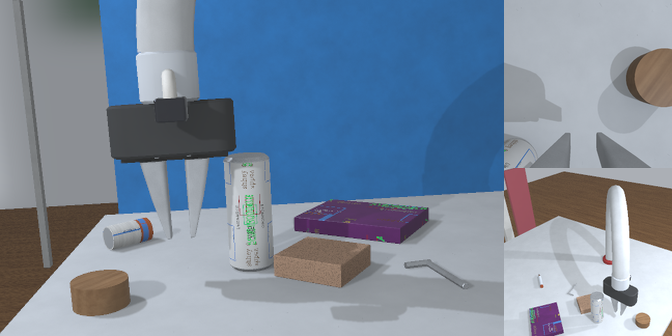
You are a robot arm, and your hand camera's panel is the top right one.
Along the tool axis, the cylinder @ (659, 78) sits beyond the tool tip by 25 millimetres.
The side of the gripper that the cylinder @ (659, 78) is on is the right.
